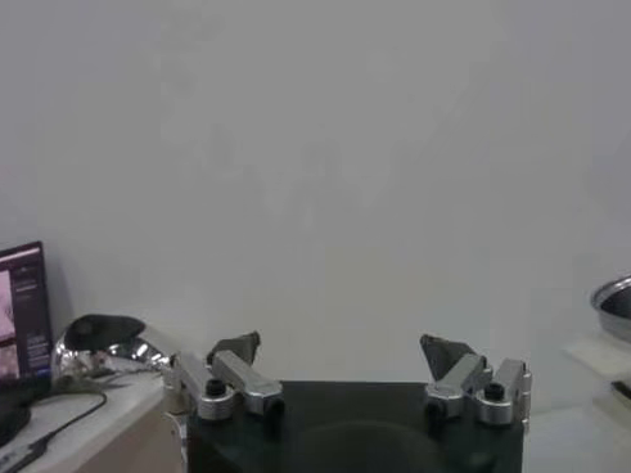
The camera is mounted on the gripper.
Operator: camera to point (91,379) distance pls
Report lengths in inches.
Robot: 26.1 in
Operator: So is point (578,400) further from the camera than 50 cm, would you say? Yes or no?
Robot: Yes
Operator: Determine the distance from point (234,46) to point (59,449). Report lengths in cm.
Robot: 60.6 cm
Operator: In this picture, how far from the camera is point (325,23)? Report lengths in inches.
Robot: 26.7 in
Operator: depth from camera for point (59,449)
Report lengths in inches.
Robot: 16.8 in
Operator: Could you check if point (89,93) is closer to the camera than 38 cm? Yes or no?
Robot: No
